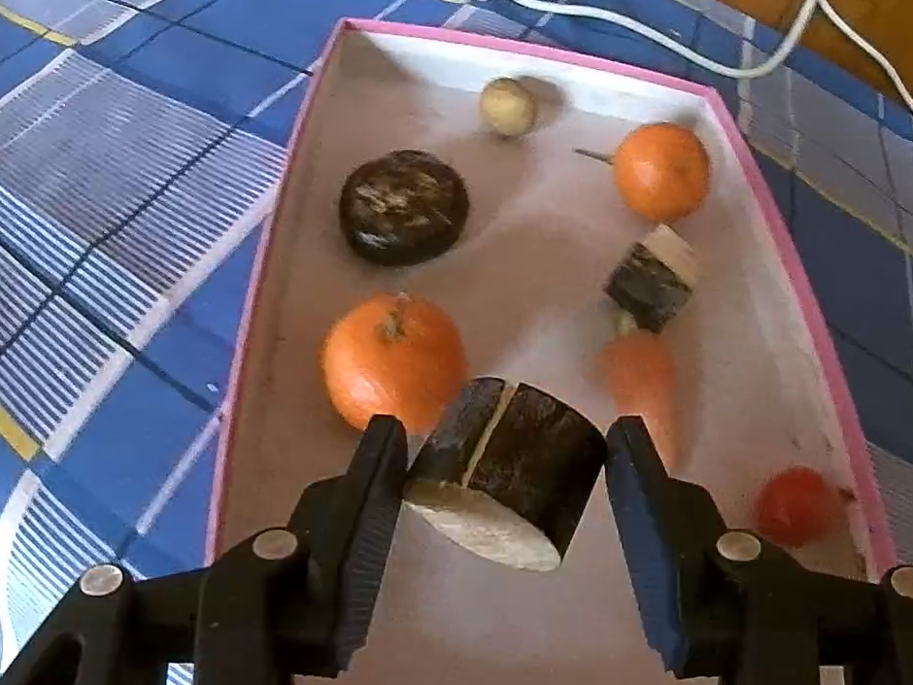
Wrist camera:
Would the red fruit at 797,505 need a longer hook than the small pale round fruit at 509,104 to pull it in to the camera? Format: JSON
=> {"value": "no"}
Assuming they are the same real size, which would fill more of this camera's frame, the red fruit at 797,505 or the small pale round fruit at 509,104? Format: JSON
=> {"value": "the red fruit"}
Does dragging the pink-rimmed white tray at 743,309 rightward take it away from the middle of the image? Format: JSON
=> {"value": "yes"}
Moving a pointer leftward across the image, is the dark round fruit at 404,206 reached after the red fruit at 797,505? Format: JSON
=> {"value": "yes"}
